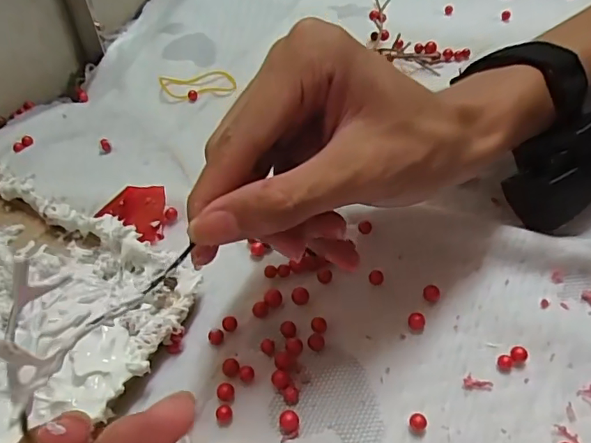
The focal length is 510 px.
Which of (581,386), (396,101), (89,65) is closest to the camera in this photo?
(396,101)

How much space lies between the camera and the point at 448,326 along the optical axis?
0.241 metres

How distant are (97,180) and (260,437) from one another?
18.7cm

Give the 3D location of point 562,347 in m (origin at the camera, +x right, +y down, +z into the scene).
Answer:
(0.115, 0.055, 0.230)

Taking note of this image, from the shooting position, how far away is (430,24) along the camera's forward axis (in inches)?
16.91

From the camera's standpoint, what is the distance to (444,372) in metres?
0.225

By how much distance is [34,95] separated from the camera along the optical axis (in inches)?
15.87

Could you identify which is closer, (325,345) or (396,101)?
(396,101)

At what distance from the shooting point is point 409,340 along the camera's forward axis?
23.6 cm

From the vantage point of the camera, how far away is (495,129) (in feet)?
0.729

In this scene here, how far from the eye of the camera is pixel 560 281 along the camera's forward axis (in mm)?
256

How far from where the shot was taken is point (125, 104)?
13.99 inches

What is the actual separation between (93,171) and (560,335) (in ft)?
0.883

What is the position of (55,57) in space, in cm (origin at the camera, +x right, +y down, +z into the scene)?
(-19.8, -13.6, 40.9)

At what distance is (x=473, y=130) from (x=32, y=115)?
327 mm

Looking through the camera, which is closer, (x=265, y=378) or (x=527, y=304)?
(x=265, y=378)

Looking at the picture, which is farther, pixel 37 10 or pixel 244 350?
pixel 37 10

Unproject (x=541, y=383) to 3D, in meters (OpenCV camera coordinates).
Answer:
(0.103, 0.068, 0.222)

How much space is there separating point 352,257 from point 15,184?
0.669 ft

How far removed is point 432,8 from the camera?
1.455 ft

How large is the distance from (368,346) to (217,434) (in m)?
0.077

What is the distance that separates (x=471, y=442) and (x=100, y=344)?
15.9 cm

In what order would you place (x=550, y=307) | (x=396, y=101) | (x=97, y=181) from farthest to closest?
(x=97, y=181), (x=550, y=307), (x=396, y=101)
